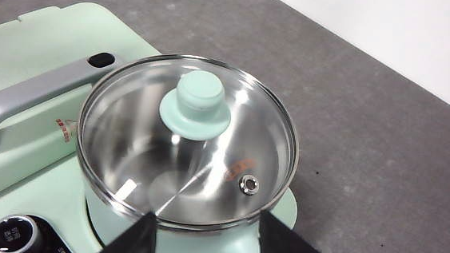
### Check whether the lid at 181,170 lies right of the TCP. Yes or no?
no

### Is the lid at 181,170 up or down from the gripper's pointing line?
down

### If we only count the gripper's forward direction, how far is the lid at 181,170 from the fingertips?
18 cm

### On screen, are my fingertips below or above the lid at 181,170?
below

